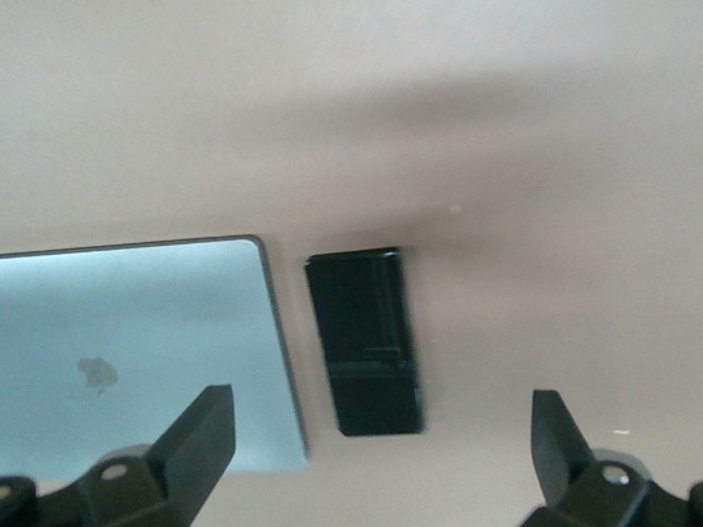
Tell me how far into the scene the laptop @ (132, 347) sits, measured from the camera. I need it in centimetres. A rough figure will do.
around 40 centimetres

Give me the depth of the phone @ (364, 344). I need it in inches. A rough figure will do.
around 15 inches

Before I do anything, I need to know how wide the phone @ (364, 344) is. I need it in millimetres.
around 70 millimetres

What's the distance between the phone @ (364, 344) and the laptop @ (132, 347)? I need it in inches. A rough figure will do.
around 7 inches

